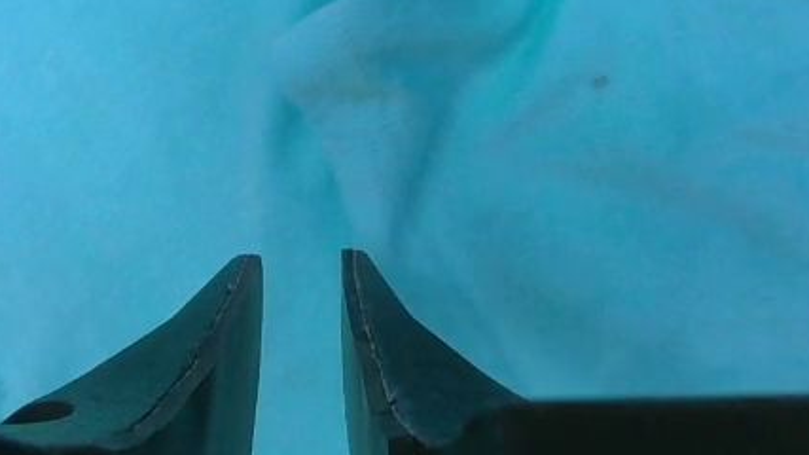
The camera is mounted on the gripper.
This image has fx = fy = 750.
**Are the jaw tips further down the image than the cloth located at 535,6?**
yes

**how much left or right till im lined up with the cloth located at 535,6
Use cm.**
right 5.6 cm

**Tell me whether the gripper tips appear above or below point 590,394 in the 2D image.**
above

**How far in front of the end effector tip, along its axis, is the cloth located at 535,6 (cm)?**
6.4 cm

